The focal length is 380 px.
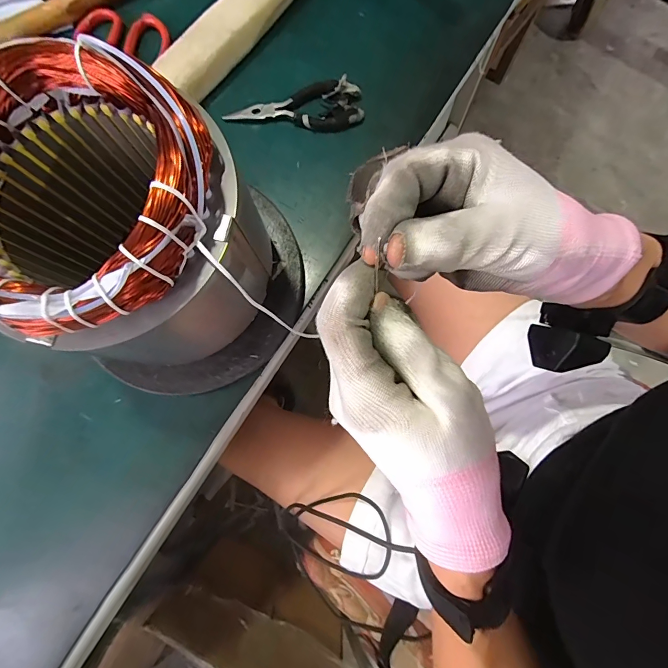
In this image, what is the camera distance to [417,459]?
0.546 feet

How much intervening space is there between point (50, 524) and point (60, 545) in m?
0.019

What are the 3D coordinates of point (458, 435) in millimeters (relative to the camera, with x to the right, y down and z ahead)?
(52, 43, 161)

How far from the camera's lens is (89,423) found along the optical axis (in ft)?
1.060

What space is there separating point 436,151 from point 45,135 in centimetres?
21.5

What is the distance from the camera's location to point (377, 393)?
0.158 m

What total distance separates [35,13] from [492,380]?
2.020 ft

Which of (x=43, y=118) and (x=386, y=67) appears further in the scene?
(x=386, y=67)

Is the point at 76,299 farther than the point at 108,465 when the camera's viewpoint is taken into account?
No

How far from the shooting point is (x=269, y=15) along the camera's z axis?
0.358 m

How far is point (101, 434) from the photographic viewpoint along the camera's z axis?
0.321 meters

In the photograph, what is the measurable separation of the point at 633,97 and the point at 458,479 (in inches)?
61.39

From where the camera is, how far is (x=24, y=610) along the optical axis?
0.986 feet

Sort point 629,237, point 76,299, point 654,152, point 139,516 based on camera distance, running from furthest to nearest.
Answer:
point 654,152
point 139,516
point 629,237
point 76,299

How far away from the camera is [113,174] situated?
10.30 inches

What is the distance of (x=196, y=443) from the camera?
0.322 meters

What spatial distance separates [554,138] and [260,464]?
126.5cm

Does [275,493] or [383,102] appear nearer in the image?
[383,102]

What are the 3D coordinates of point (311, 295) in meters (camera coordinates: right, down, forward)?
(-0.020, -0.035, 0.348)

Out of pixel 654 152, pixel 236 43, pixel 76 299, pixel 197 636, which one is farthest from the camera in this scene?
pixel 654 152

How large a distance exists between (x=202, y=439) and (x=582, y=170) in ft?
4.277

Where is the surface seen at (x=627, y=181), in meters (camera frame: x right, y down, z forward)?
(0.862, -0.446, 1.119)

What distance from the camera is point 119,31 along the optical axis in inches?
14.97
